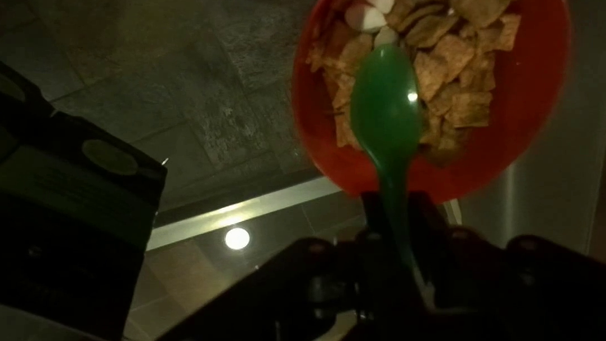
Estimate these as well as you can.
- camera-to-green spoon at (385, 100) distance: 16.9 cm.
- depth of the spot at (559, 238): 27.8 cm.
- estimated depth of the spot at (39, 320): 11.6 cm.
